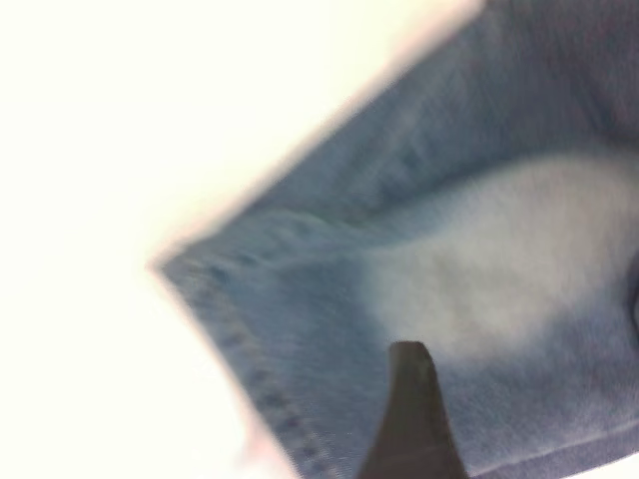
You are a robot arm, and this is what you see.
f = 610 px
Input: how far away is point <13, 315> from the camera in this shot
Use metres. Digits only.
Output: 0.327
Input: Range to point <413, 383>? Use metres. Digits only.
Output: 0.106
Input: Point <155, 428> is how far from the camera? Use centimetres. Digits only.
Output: 31.9
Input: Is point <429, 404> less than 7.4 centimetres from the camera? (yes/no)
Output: no
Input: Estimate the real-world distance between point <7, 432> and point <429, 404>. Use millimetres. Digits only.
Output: 304
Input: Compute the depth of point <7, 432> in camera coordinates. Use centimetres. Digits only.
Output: 32.9
